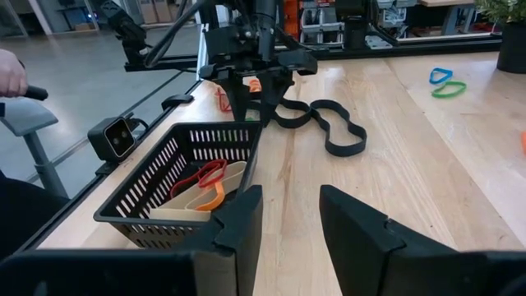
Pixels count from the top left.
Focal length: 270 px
Q: If the image were mirrored left to right before planning, on which side, left or right, would the black strip at <48, 228> appear?
A: Right
Q: If the wrist camera were remounted upside down, on which side of the gripper would the black strip at <48, 228> show up in its photos, right or left?
A: Right
